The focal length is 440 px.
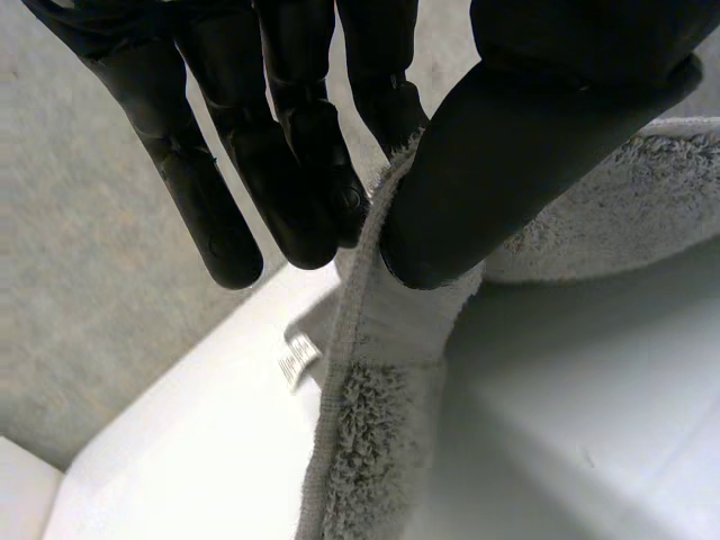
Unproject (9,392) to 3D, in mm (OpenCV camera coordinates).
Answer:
(-445, 150, 554)

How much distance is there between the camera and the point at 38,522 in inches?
19.01

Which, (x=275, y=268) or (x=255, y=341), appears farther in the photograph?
(x=275, y=268)

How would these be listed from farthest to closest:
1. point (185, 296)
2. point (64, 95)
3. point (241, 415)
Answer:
point (185, 296) → point (64, 95) → point (241, 415)

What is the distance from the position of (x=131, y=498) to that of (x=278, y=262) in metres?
0.345

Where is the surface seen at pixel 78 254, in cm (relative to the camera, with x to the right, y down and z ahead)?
(-35.6, -2.4, 55.1)

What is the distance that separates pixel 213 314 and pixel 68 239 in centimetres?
20.3

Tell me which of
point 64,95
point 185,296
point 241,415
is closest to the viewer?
point 241,415

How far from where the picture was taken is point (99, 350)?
58.4 cm

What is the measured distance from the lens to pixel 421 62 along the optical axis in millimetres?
680

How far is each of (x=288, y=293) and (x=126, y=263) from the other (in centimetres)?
21.7

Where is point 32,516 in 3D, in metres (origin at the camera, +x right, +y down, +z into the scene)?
(-0.362, 0.268, 0.483)

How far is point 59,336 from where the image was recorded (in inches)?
22.13

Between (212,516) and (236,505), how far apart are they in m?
0.024

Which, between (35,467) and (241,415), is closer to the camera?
(241,415)

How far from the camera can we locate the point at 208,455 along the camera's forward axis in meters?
0.396

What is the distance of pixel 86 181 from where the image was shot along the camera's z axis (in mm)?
537

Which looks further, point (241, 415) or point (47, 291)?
point (47, 291)

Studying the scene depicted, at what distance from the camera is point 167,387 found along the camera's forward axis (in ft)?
1.901

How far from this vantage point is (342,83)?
0.639 m

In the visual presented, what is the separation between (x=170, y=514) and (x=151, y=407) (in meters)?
0.231

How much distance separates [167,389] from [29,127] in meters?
0.353

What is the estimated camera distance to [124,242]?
568 mm
